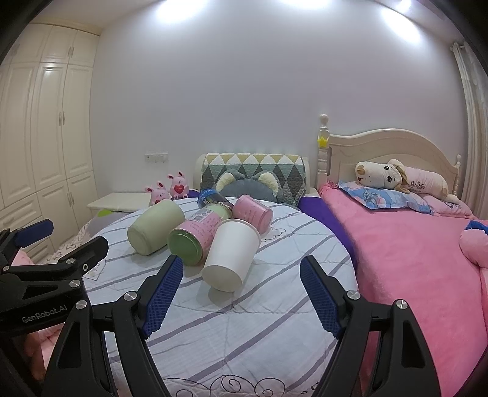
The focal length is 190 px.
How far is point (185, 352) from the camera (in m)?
0.14
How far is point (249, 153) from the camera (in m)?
1.28
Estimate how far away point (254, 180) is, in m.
1.05
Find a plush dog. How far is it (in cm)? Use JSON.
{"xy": [392, 175], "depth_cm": 89.7}
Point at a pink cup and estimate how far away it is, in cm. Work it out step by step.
Location: (248, 210)
Edges: (235, 202), (269, 224)
Apparent size = √((269 − 235)² + (224 − 202)²) = 40 px
True size ≈ 8.1 cm
Distance from the camera = focal length × true size / apparent size = 190 × 8.1 / 40 = 38.5 cm
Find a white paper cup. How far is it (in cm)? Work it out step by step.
Location: (234, 247)
Edges: (210, 247), (251, 262)
Apparent size = √((251 − 210)² + (262 − 247)²) = 44 px
True size ≈ 5.8 cm
Distance from the camera = focal length × true size / apparent size = 190 × 5.8 / 44 = 25.0 cm
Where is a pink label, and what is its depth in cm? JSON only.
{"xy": [202, 225], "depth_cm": 28.8}
